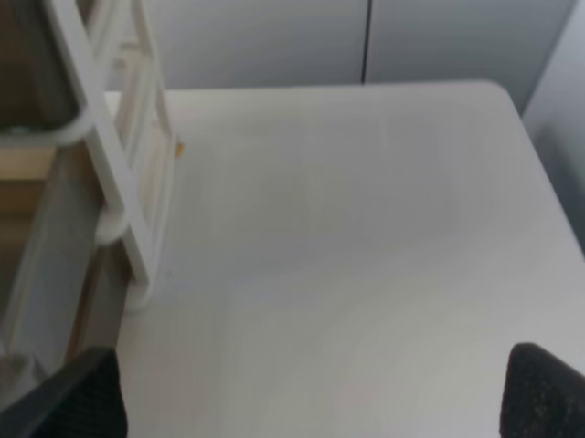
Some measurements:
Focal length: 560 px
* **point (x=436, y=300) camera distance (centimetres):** 46.7
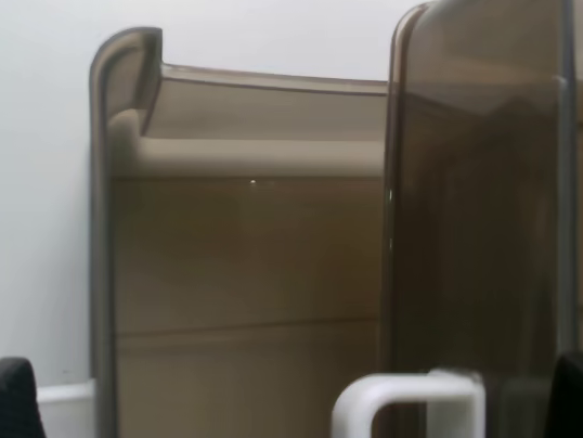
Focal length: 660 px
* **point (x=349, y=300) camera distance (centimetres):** 31.5
